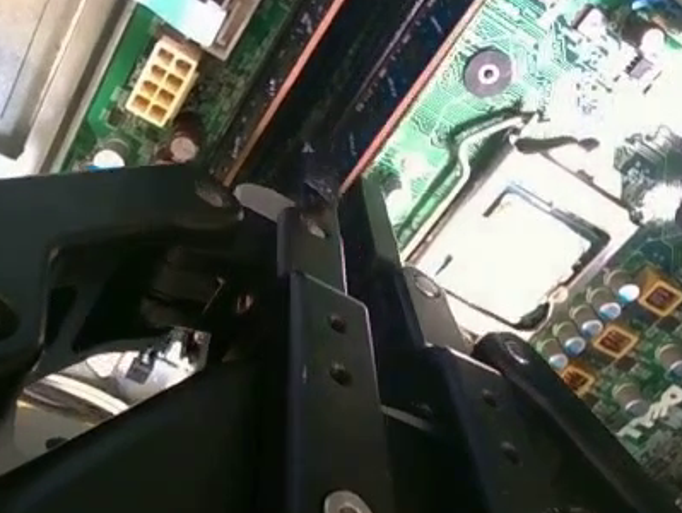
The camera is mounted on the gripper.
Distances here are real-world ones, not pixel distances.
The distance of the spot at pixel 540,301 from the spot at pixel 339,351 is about 12.5 centimetres.
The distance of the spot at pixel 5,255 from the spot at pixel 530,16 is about 13.1 centimetres.
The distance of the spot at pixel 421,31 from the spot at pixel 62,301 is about 9.5 centimetres.
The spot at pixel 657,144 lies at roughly 18.0 centimetres from the camera.
